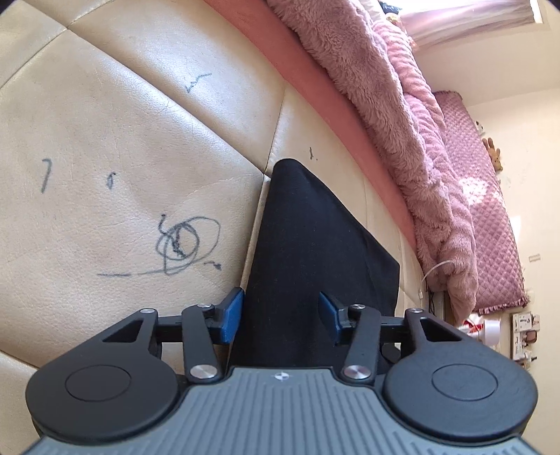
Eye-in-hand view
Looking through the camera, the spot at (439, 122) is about 1082 mm away.
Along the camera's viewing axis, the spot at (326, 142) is 316 mm out.
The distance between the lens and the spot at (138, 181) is 123 mm.
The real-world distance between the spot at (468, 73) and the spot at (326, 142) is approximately 2597 mm.
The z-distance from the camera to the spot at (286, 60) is 276 mm.
